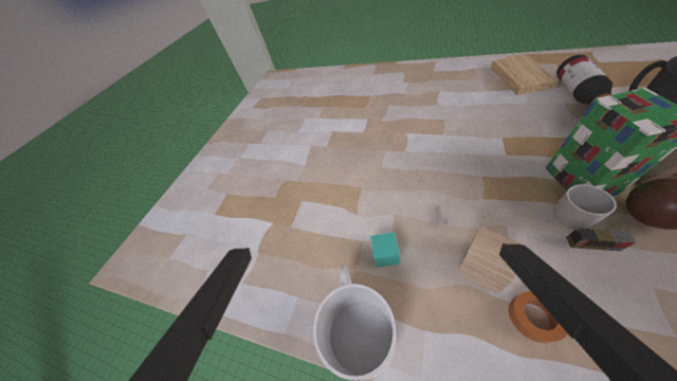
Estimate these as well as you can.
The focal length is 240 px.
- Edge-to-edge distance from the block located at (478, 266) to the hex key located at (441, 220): 1.6 in
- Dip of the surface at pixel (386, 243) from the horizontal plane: 0 deg
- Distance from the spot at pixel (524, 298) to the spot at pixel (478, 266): 2.6 in
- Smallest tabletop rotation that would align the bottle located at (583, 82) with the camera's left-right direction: 82 deg
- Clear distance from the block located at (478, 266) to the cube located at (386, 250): 3.1 in
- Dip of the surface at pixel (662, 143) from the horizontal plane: 90 deg
